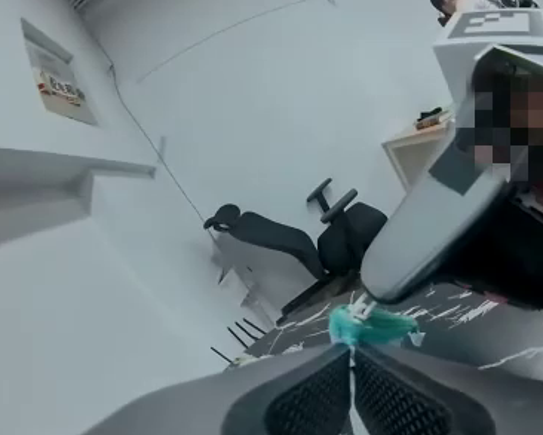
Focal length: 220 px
(1) Guess how far point (537,245) is from the lens. I need it in m. Just the number.
Solution: 0.066
(2) Guess how far point (456,230) is from the lens. I need it in m. Just the number.
Solution: 0.075
(3) Guess how far point (436,195) is from the lens. I need it in m. Just the number.
Solution: 0.083
(4) Guess how far point (491,126) is from the lens. I need it in m. Just the number.
Solution: 0.070
